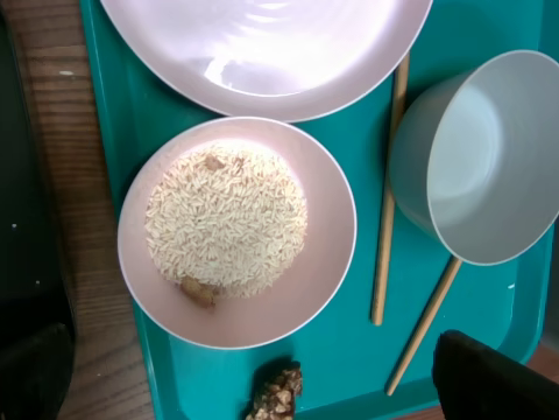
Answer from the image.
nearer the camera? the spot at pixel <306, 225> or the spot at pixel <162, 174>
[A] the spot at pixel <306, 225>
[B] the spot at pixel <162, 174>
[B] the spot at pixel <162, 174>
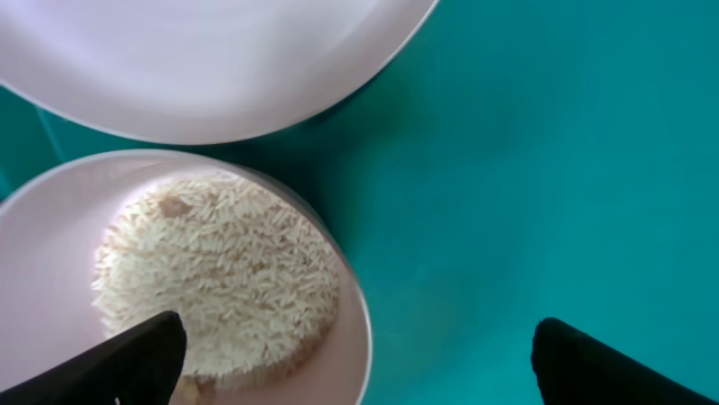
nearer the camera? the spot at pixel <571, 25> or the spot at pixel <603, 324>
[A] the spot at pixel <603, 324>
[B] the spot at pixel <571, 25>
[B] the spot at pixel <571, 25>
